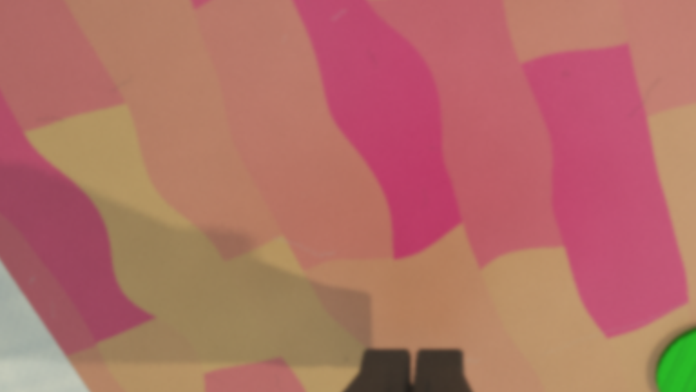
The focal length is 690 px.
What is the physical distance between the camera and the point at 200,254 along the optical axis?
6.34 inches

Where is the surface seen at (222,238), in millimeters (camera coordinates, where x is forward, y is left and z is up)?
(159, 27, -9)

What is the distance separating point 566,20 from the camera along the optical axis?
0.425ft

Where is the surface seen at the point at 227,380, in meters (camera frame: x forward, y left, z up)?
(0.173, 0.028, -0.044)

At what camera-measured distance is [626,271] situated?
14.6 cm

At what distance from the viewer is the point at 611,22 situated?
0.13 meters

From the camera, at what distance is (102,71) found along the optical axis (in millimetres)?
149

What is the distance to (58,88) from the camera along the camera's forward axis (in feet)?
0.50

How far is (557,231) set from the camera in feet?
0.48

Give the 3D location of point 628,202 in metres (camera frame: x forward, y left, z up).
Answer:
(0.141, -0.059, -0.001)

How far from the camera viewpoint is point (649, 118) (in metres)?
0.13

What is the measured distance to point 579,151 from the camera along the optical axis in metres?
0.14
